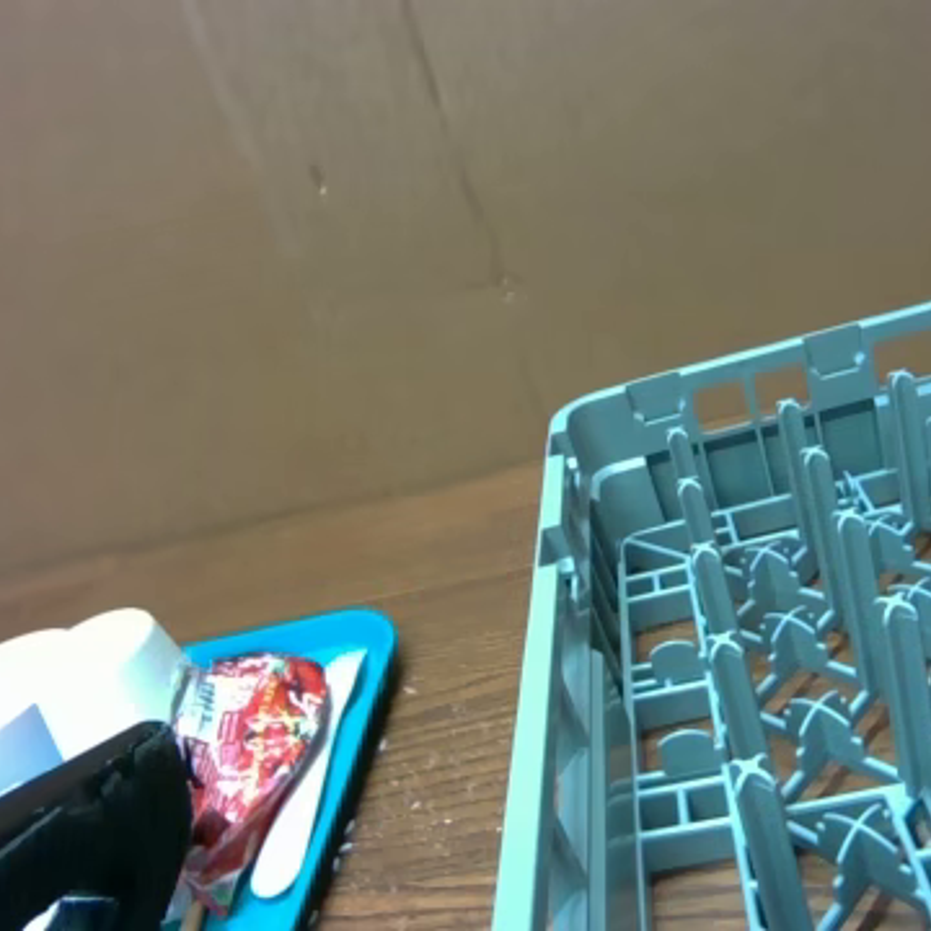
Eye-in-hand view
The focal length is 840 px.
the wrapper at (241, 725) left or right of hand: left
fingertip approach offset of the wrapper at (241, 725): 9 inches
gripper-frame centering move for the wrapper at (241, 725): left by 6 inches, then down by 8 inches
